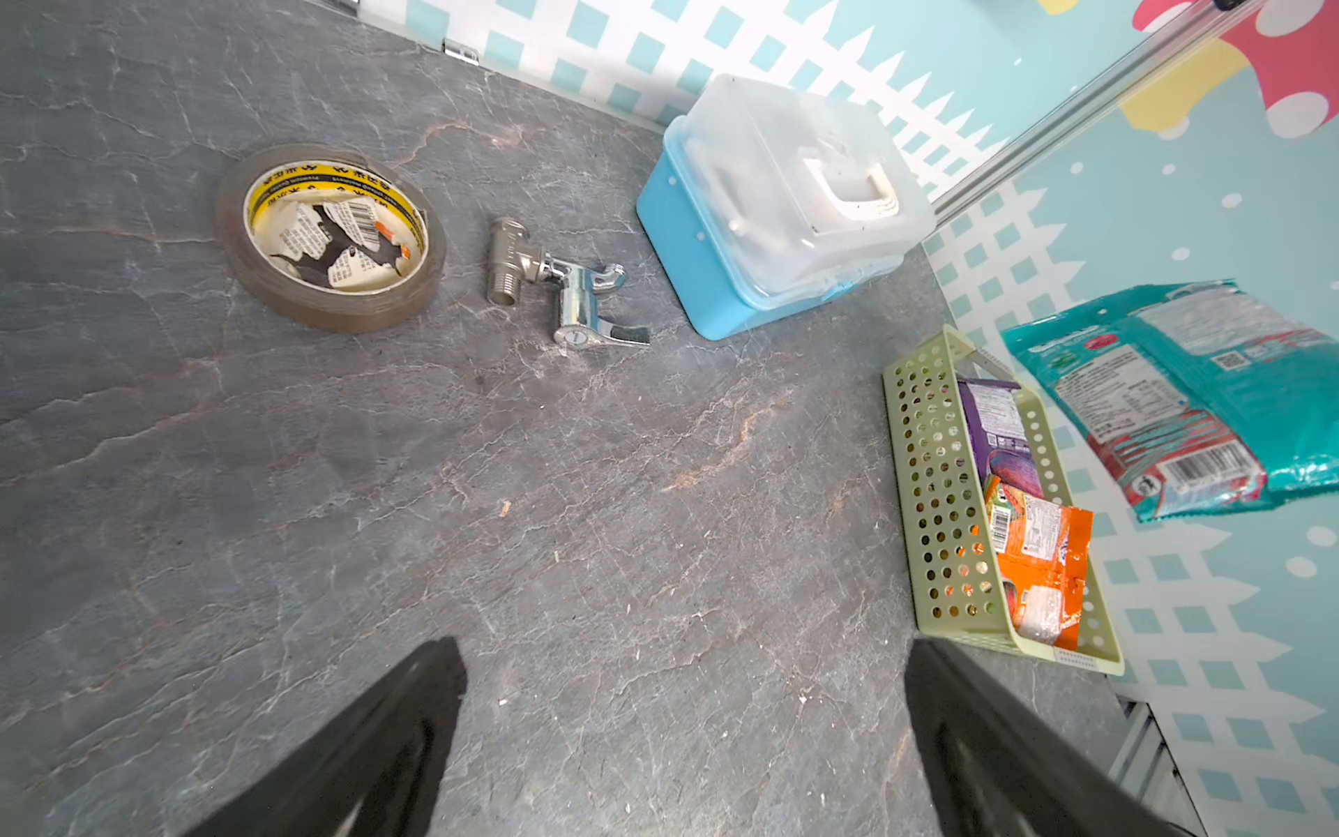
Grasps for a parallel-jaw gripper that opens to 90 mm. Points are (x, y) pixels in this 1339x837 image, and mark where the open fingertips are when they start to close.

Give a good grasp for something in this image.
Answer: [[582, 364], [596, 260]]

